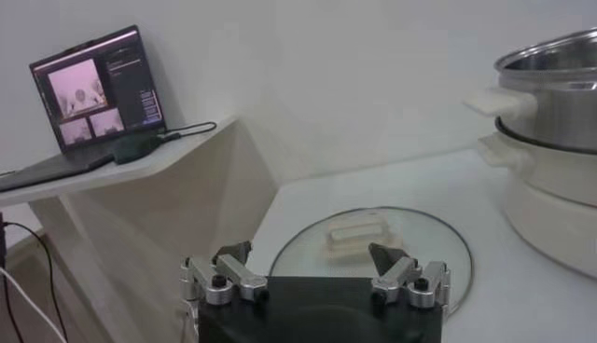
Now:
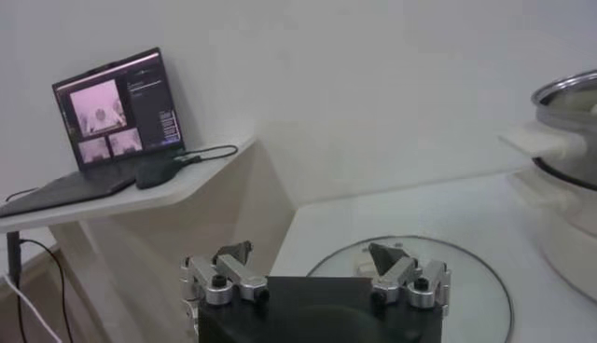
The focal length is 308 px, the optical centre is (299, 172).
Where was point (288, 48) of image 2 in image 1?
[267, 25]
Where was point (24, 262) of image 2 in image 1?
[10, 246]
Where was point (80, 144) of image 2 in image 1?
[61, 126]
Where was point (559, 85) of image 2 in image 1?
[522, 53]
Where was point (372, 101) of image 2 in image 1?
[351, 77]
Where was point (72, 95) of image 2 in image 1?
[50, 75]
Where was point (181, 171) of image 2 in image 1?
[159, 148]
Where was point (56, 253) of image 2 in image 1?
[43, 238]
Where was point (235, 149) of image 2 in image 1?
[214, 125]
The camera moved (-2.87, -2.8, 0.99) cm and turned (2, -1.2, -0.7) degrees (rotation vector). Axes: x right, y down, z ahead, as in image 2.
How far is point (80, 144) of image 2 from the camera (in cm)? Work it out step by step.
In image 1: (61, 126)
Lens distortion: small
With the camera's turn undone = (61, 126) rotated by (-2, 1.2, 0.7) degrees = (73, 135)
Parallax in y = 135 - 144 = -9 px, too small to triangulate
Estimated depth ≈ 85.1 cm
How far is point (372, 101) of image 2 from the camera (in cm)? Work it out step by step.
In image 1: (351, 77)
Lens distortion: small
With the camera's turn undone = (351, 77) rotated by (-2, 1.2, 0.7) degrees = (358, 89)
Parallax in x = 358 - 372 = -14 px
Pixels from centre = 358 - 299 = 59 px
Depth = (focal length × move right - pixels from centre × move ahead) / parallax = (308 × (-2.87) - 59 × 0.99) / (-14) = (-883.96 - 58.41) / (-14) = -942.37 / (-14) = 67.3 cm
